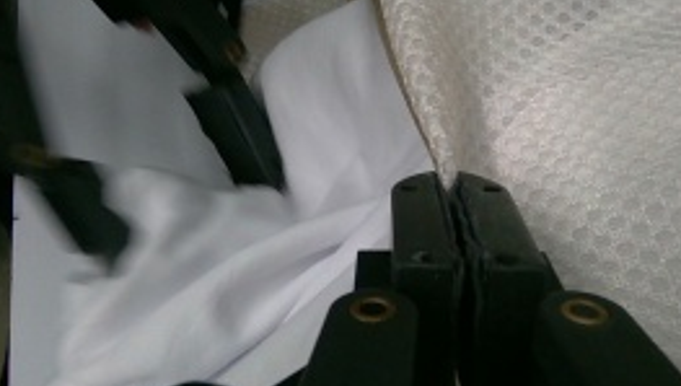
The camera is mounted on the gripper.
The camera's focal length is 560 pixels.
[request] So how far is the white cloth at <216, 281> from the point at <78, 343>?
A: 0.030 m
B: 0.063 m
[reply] B
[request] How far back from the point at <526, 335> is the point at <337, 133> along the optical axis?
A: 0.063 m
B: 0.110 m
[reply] B
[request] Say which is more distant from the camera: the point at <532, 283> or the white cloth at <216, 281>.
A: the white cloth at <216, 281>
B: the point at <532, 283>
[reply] A
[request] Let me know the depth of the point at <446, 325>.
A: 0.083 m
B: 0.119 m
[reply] A
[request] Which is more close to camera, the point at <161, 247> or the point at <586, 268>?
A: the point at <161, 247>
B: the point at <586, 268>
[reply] B
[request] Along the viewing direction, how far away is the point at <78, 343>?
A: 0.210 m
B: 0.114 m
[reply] A
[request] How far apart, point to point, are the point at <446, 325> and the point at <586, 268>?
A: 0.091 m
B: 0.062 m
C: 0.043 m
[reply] A
